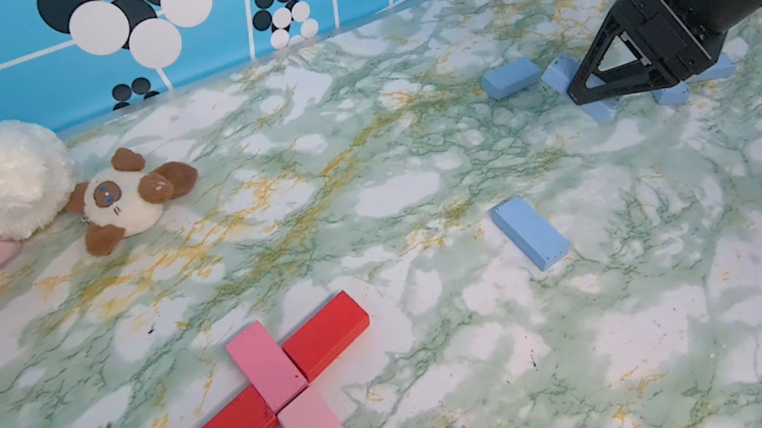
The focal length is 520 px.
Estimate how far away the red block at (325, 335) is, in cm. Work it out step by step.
Actual size ≈ 6.1 cm
Endpoints: (296, 365), (357, 303)
Apparent size = √((357 - 296)² + (365 - 303)²) = 87 px
Depth = focal length × actual size / apparent size = 520 × 6.1 / 87 = 36.5 cm
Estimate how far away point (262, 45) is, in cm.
66.5
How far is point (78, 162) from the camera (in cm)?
52.3
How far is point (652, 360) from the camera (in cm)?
37.6
